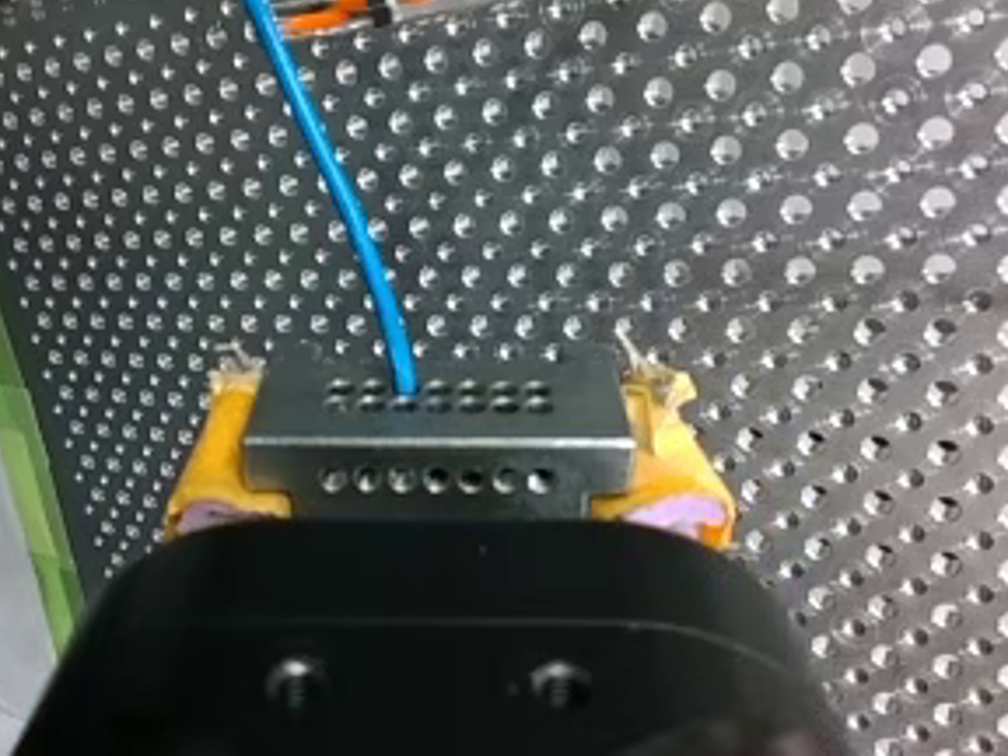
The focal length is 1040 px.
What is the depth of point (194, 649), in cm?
7.6
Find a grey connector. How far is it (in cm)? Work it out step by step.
Position in the image: (432, 425)
Edges: (246, 430), (628, 430)
Size in the image = 628 - 246 = 382 px
Actual size ≈ 4.2 cm
Distance from the camera = focal length * actual size / size in the image = 1040 * 4.2 / 382 = 11.4 cm
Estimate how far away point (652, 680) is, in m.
0.073
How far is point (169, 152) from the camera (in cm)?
45.9
